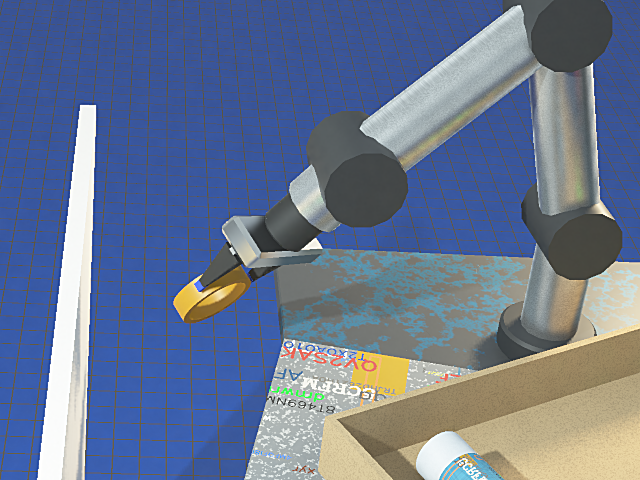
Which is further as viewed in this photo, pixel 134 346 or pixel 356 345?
pixel 134 346

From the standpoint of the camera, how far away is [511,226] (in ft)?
11.64

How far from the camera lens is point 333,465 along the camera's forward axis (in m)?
1.60

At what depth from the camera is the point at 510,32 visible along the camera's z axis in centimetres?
161.3

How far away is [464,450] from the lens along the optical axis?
5.216 feet

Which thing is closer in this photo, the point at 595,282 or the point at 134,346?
the point at 595,282

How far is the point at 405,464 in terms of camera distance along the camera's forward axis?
1654 millimetres

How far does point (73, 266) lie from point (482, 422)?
1.667ft

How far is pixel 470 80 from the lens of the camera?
1611mm

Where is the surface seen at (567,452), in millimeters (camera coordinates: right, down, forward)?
(282, 242, 1703)

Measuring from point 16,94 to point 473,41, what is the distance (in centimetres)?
244.1

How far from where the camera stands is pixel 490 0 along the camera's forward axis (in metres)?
4.80

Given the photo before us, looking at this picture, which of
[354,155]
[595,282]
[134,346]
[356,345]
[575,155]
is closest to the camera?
[354,155]

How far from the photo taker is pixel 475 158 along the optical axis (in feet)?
12.58

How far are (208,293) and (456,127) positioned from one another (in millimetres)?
339

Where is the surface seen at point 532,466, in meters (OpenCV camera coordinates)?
(0.238, 0.254, 1.674)

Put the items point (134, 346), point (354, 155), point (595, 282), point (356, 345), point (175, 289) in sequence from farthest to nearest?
point (175, 289) > point (134, 346) > point (595, 282) > point (356, 345) > point (354, 155)

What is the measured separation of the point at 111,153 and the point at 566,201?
6.813 ft

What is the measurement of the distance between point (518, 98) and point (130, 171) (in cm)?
119.4

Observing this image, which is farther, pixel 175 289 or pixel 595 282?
pixel 175 289

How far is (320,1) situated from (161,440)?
2.23 metres

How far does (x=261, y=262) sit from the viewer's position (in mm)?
1647

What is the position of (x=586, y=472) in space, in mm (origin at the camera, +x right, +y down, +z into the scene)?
(299, 261, 1675)
